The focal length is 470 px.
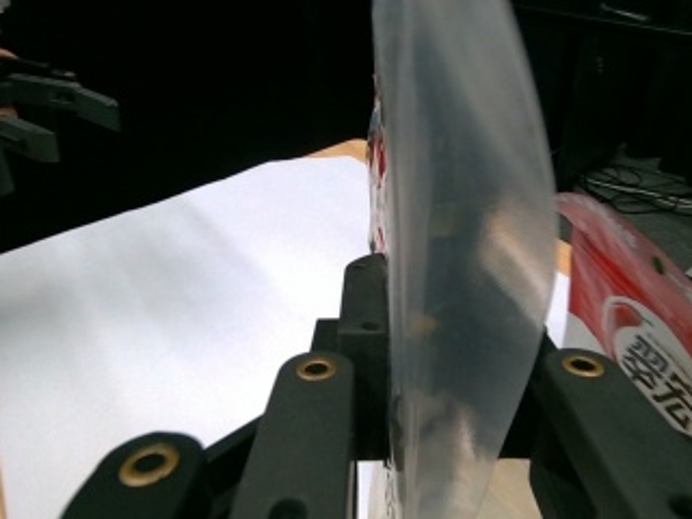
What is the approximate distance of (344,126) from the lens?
1670 millimetres

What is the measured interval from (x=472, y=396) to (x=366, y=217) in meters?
0.537

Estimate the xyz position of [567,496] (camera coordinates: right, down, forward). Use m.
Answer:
(0.033, 0.035, 0.067)

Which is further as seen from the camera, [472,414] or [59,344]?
[59,344]

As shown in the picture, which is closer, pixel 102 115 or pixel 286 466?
pixel 286 466

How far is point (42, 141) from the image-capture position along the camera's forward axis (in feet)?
1.125

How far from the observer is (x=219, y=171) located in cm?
148.0

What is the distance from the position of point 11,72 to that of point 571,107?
158.0cm

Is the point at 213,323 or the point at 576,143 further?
the point at 576,143

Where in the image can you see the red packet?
(669, 334)

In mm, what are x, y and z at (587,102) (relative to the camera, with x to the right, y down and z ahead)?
(850, -553, 1592)

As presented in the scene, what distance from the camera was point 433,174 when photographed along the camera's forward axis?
0.195ft

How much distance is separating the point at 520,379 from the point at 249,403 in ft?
1.167

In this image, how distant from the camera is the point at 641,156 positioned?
202.2 centimetres

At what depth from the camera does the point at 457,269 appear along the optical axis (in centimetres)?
6.3

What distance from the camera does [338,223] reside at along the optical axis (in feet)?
1.954

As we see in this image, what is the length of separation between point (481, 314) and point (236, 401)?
1.200ft

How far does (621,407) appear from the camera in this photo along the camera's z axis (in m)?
0.062
